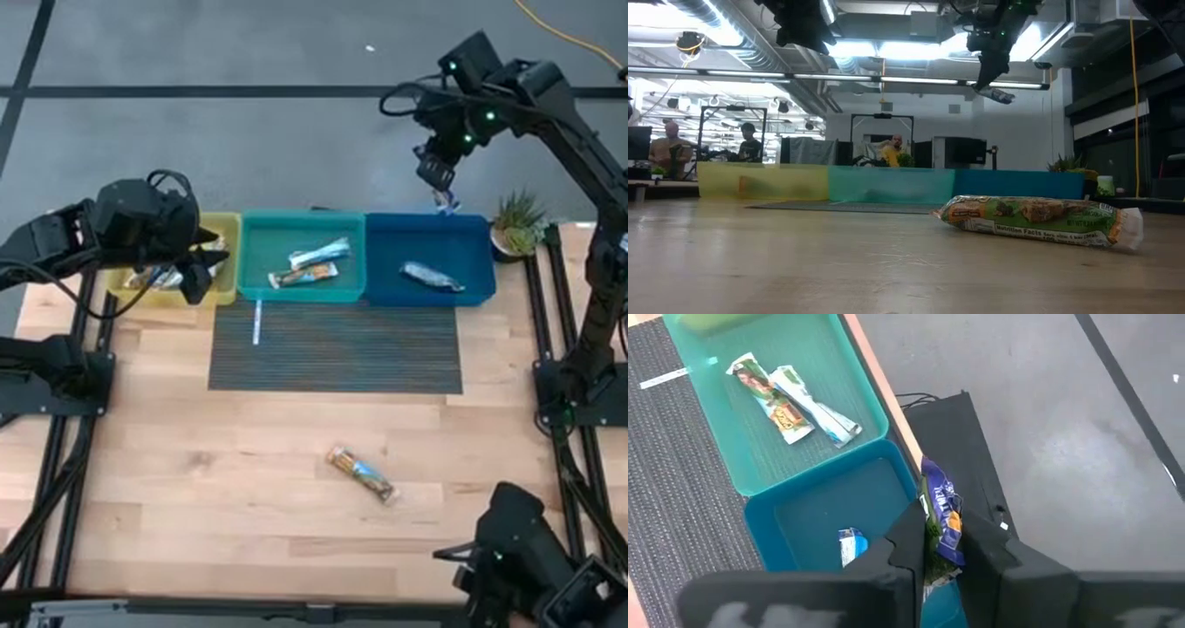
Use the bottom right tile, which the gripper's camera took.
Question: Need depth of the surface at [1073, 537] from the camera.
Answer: About 1.232 m.

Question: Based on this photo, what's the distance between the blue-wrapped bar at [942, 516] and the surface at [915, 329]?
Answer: About 1.370 m.

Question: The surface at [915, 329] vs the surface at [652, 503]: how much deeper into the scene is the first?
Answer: About 0.927 m.

